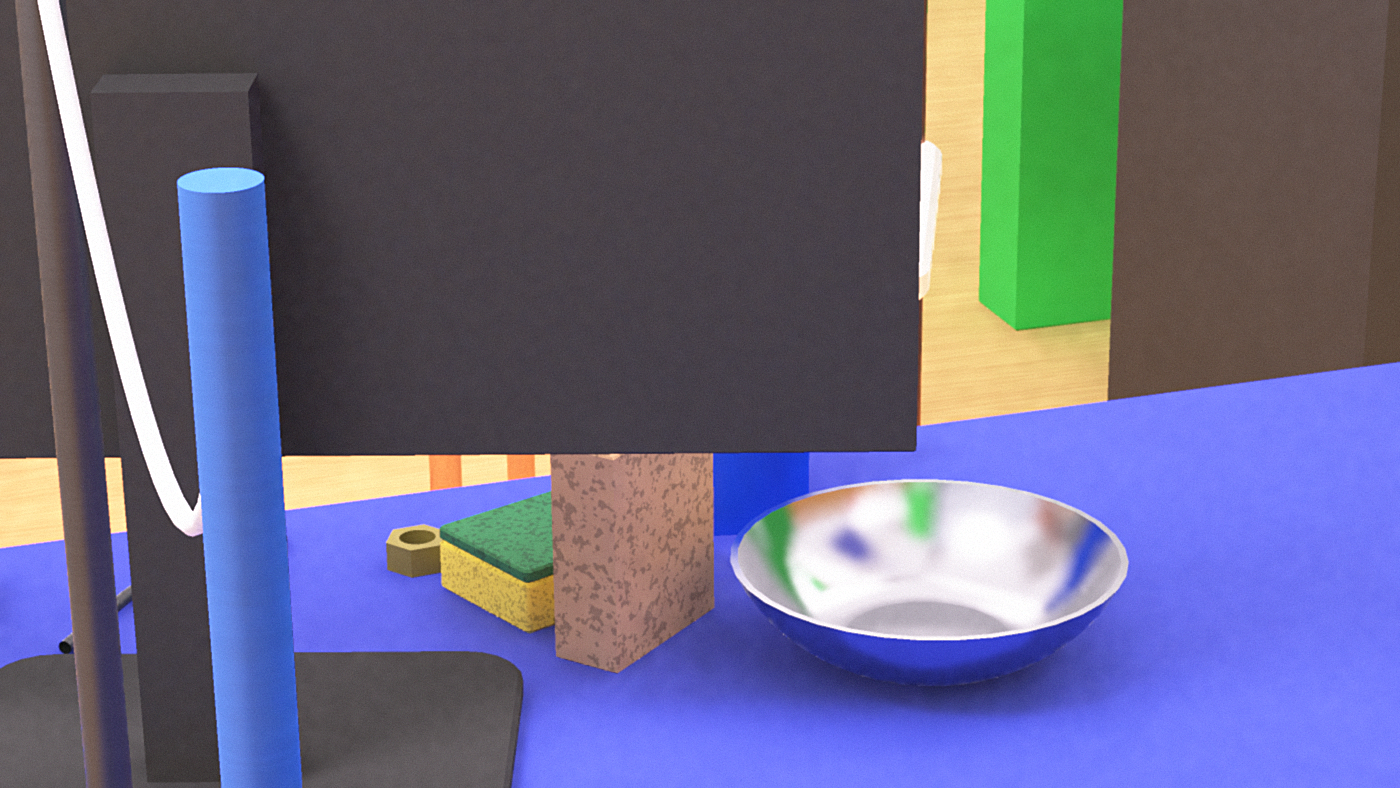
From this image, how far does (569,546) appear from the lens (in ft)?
4.144

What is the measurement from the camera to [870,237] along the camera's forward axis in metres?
1.115

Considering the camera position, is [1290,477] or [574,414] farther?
[1290,477]

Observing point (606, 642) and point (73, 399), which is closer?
point (73, 399)

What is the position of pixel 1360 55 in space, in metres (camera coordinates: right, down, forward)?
(0.596, -0.305, 2.768)

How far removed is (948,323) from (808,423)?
8.688ft

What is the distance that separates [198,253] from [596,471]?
0.531 m

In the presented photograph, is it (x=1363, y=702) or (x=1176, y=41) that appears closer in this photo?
(x=1363, y=702)

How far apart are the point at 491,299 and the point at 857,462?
39.9cm

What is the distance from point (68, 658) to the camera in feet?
4.158

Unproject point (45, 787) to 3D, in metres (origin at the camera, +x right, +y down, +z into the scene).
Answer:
(-0.248, 0.149, 1.162)

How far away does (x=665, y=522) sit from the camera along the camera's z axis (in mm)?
1281

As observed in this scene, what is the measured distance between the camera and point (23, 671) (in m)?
1.256

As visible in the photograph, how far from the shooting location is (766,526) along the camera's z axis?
1317 mm

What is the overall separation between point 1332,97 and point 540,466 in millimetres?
986

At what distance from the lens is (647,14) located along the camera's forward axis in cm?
108.6

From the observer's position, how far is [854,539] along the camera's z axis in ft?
4.406
